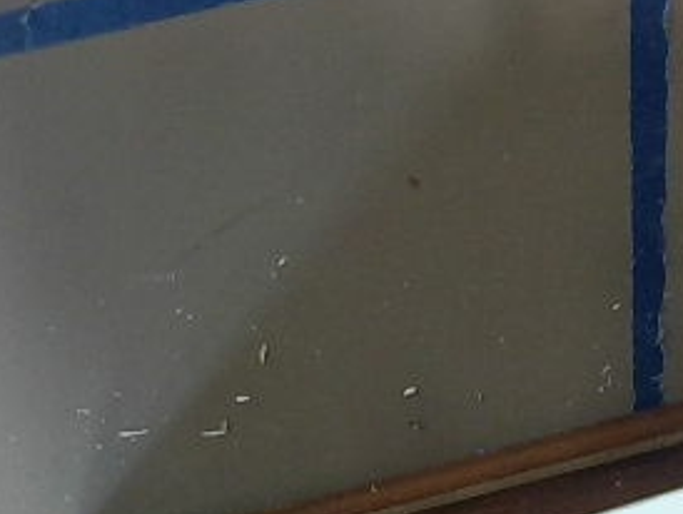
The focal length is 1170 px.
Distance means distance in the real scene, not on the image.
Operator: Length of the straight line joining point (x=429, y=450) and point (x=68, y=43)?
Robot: 16.4 cm
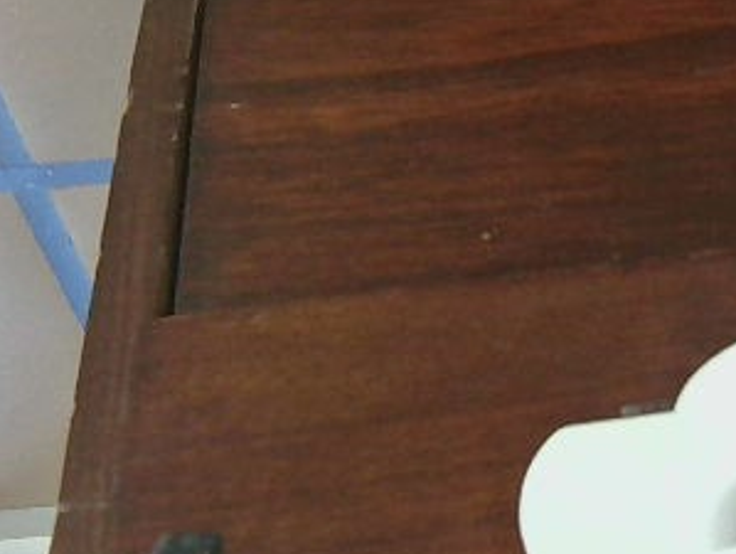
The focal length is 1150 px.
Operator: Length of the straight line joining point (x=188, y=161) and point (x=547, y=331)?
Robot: 8.5 cm
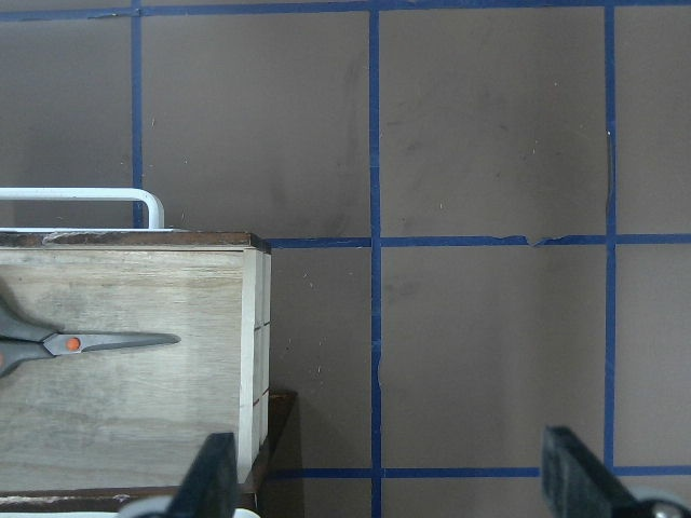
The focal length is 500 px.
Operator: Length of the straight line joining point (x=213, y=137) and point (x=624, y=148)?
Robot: 41.6 cm
